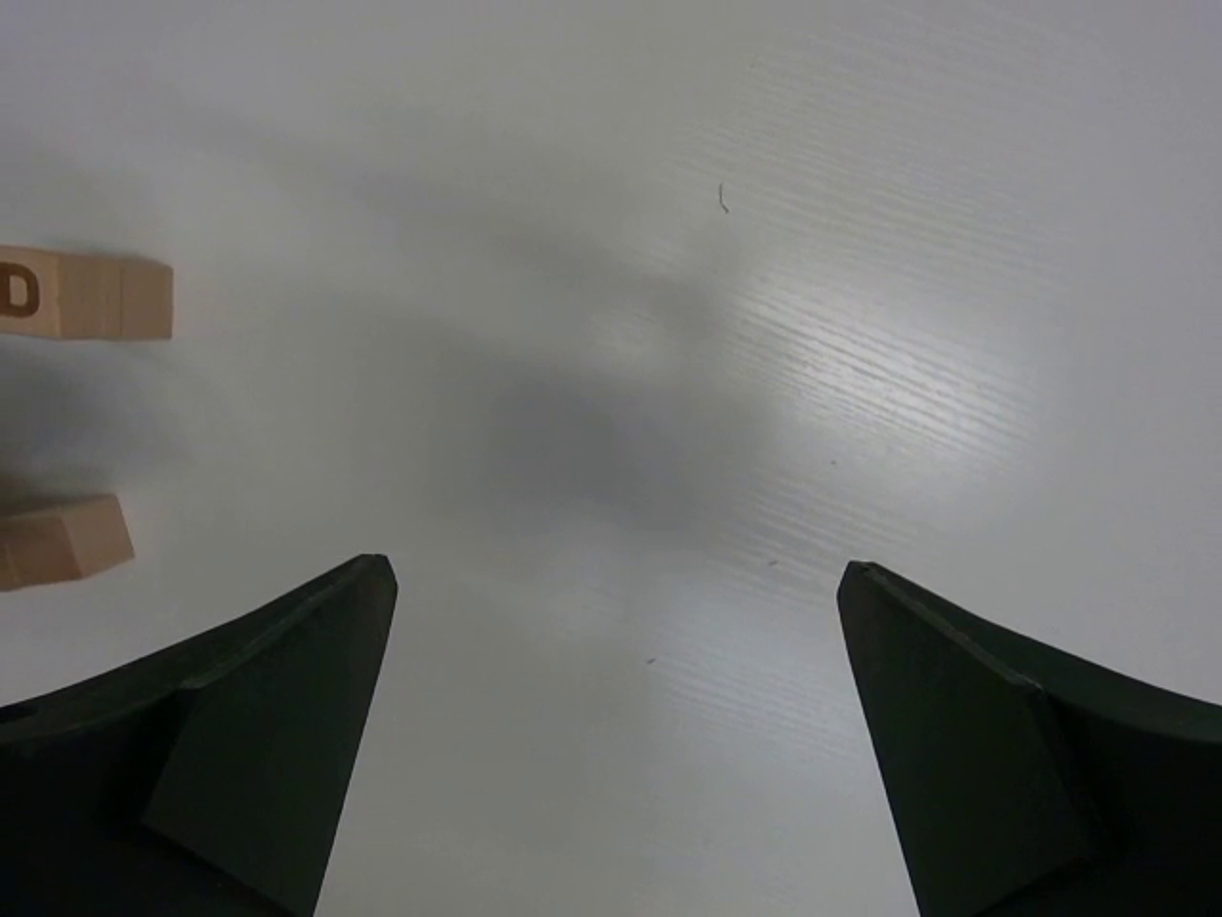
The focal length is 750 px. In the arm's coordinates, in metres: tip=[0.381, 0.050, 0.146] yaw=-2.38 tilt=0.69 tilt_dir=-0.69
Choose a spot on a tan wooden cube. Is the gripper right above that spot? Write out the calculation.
Tan wooden cube: at (58, 295)
Where the gripper would land: (652, 455)
Error right in the image ≈ -0.201 m
Error up in the image ≈ 0.063 m
Image right, in the arm's axes = (cos(yaw), sin(yaw)) = (cos(-2.38), sin(-2.38)) = (-0.724, -0.690)
Image up, in the arm's axes = (-sin(yaw), cos(yaw)) = (0.690, -0.724)
Move = error right × image right + error up × image up = -0.201 × (-0.724, -0.690) + 0.063 × (0.690, -0.724) = (0.189, 0.093) m
New position = tip + move = (0.381, 0.050) + (0.189, 0.093) = (0.570, 0.143) m
Length of the move = √(0.189² + 0.093²) = 0.211 m
Lined up (within 0.02 m)? 0.211 ≥ 0.02, so no
